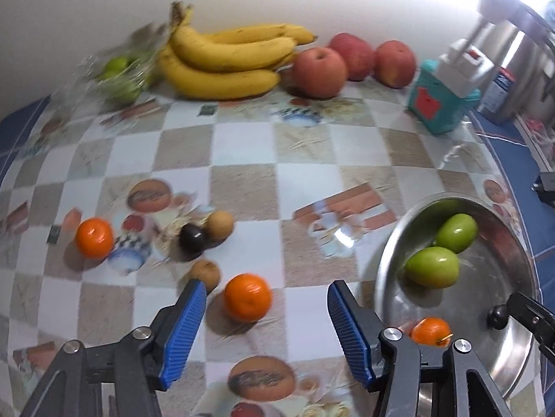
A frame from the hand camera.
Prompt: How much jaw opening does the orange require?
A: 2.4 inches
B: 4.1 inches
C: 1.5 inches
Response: C

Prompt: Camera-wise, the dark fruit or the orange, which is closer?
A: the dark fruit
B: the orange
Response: B

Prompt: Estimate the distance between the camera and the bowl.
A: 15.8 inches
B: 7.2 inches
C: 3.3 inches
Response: B

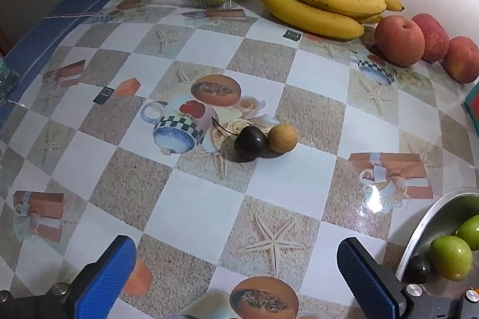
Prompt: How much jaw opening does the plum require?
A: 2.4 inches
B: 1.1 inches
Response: B

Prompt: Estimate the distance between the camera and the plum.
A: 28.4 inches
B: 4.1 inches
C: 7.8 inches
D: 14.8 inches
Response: C

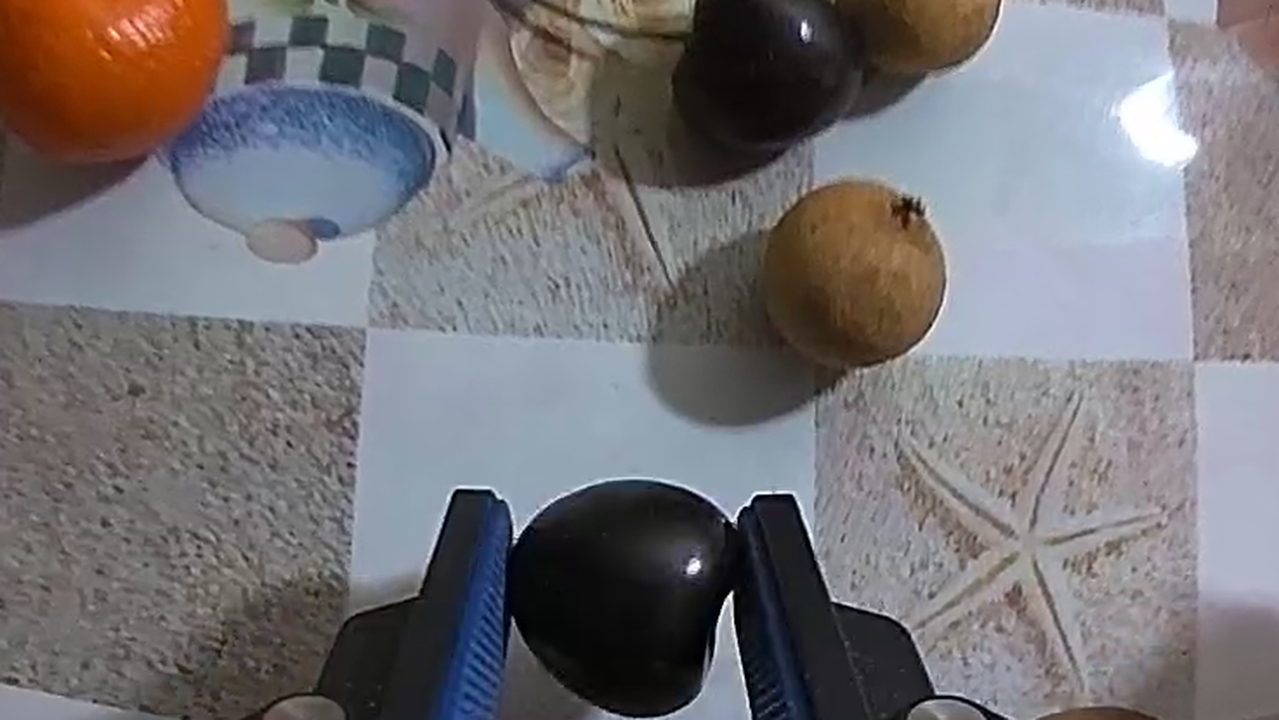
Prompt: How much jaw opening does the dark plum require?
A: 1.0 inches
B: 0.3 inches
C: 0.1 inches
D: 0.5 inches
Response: A

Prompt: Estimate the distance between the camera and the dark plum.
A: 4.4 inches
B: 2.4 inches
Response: A

